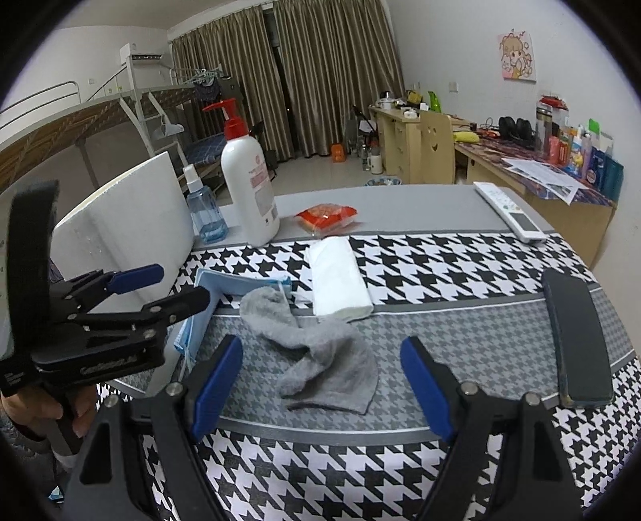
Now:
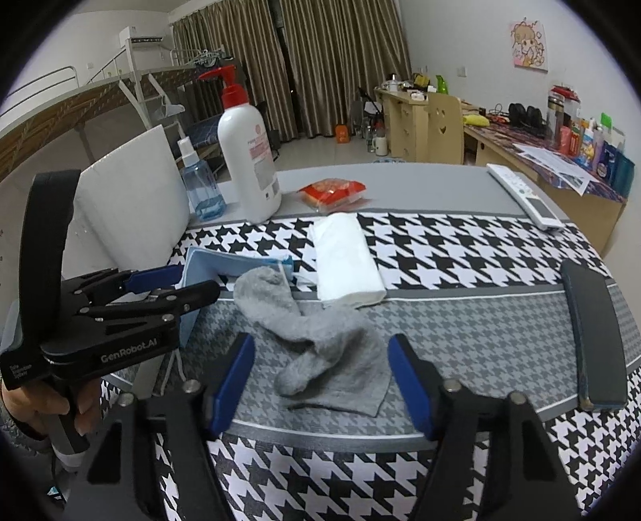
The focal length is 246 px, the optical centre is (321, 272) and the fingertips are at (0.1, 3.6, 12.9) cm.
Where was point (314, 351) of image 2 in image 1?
[309, 356]
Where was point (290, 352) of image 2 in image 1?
[290, 360]
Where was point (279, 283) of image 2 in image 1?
[280, 300]
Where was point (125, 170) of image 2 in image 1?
[134, 195]
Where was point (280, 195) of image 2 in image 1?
[278, 220]
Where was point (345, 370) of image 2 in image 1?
[337, 373]
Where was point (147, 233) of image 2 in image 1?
[156, 254]
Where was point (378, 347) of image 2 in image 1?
[365, 354]
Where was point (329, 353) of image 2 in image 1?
[322, 357]
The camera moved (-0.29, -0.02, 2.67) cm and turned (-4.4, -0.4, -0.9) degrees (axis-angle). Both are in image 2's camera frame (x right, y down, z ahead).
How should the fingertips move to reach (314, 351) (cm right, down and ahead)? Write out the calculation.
Same point in image 1: (309, 356)
Lens distortion: too large to triangulate
Depth ≈ 12.0 cm
Right of the camera ≈ -0.3 cm
Down from the camera ≈ 4.0 cm
From the fingertips = (right, down, depth) - fingertips = (-0.3, 4.0, 12.0) - (0.1, 3.6, 12.9) = (-0.4, 0.4, -0.9) cm
Between the fingers? yes
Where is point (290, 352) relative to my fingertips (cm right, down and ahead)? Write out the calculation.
Same point in image 1: (290, 360)
Lens distortion: too large to triangulate
Depth ≈ 16.8 cm
Right of the camera ≈ -2.2 cm
Down from the camera ≈ 5.6 cm
From the fingertips = (right, down, depth) - fingertips = (-2.2, 5.6, 16.8) - (0.1, 3.6, 12.9) = (-2.3, 2.0, 3.9) cm
Between the fingers? no
